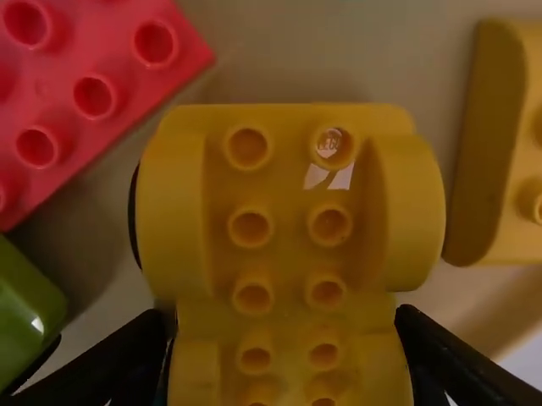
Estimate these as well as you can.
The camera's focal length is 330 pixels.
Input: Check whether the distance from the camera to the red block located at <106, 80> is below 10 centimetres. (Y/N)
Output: Y.
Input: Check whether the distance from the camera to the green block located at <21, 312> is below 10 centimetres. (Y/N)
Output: Y.
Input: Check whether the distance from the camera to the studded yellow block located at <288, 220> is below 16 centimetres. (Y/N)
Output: Y.
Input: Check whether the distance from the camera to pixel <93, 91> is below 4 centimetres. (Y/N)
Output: N.
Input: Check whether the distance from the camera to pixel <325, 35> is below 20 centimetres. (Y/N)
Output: Y.
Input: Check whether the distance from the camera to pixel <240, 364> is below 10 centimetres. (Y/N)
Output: Y.
